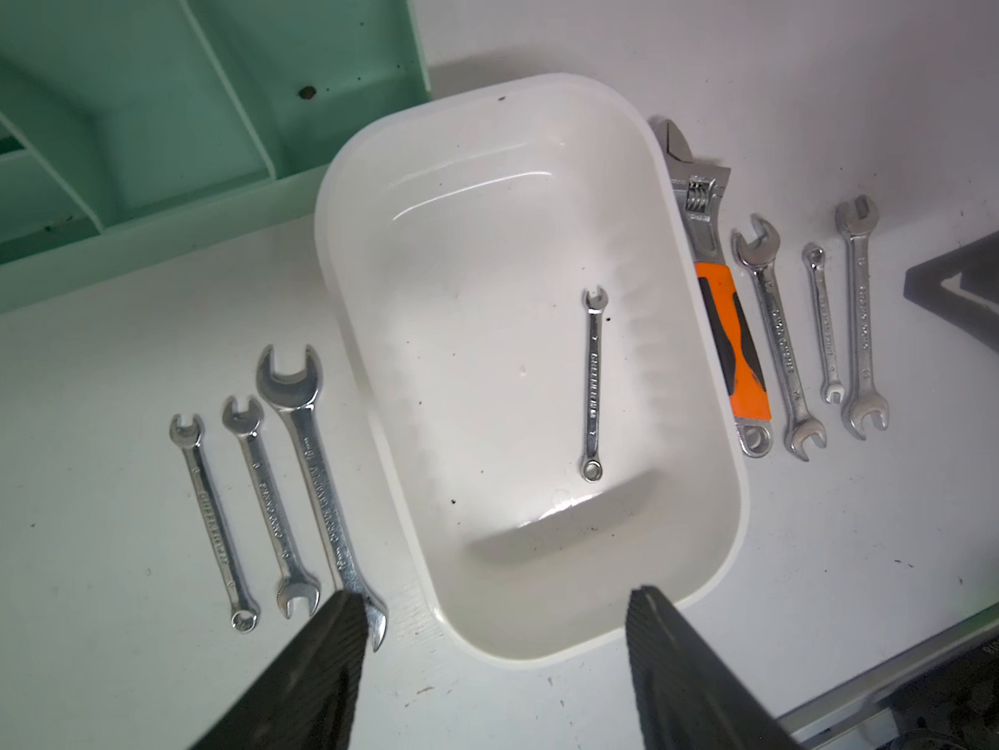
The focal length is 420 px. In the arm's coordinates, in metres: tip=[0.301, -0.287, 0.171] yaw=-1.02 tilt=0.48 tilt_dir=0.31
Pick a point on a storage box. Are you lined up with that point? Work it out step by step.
Storage box: at (471, 185)
Where the gripper would land: (469, 460)
Offset right in the image ≈ 0.001 m
Offset up in the image ≈ 0.153 m
Image right, in the arm's axes = (cos(yaw), sin(yaw)) = (cos(-1.02), sin(-1.02)) = (0.523, -0.852)
Image up, in the arm's axes = (-sin(yaw), cos(yaw)) = (0.852, 0.523)
Move = offset right * image right + offset up * image up = 0.001 * (0.523, -0.852) + 0.153 * (0.852, 0.523) = (0.131, 0.079) m
Target = tip + move = (0.301, -0.287) + (0.131, 0.079) = (0.432, -0.208) m
Distance to move = sqrt(0.131^2 + 0.079^2) = 0.153 m
Lined up (within 0.02 m)? 0.153 >= 0.02, so no
